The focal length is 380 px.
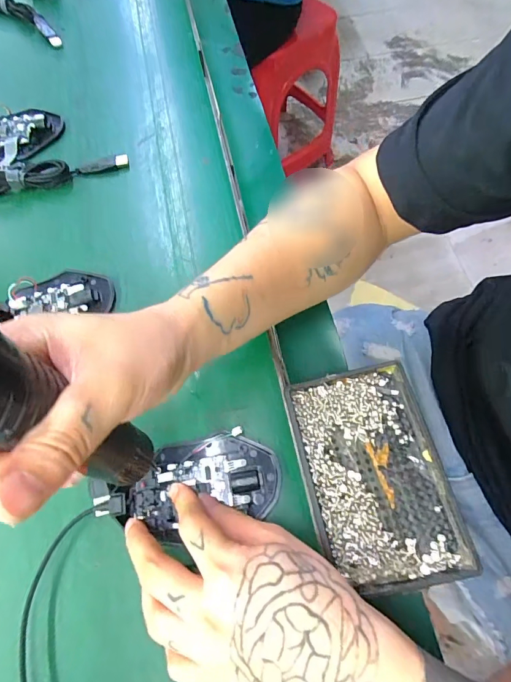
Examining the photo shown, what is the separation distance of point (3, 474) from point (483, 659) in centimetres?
47.1

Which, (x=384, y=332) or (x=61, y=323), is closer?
(x=61, y=323)

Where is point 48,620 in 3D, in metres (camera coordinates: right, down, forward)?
(-0.138, 0.185, 0.261)

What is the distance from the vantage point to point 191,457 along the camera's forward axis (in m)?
0.290

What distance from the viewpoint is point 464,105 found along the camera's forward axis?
0.722 ft

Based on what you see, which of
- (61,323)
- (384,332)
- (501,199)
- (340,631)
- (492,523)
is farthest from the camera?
(384,332)

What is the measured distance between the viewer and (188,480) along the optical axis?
0.933 ft

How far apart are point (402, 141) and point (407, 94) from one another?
5.254ft

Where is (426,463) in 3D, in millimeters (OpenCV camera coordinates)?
(117, 84, 273)

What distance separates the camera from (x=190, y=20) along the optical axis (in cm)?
48.4

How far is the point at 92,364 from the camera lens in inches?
6.21

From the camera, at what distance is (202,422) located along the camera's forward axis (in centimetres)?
30.4

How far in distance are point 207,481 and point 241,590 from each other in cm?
9.0

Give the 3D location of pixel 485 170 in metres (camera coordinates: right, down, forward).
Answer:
(0.137, -0.102, 0.225)

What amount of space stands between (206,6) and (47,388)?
0.607m

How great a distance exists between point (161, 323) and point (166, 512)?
154mm

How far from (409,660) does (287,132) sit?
155.6 centimetres

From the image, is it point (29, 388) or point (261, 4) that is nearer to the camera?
point (29, 388)

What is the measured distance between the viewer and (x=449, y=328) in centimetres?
44.3

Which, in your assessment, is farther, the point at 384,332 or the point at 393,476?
the point at 384,332

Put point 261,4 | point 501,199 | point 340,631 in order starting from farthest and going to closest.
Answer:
1. point 261,4
2. point 501,199
3. point 340,631

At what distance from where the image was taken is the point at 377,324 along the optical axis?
479mm

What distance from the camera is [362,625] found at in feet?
0.673
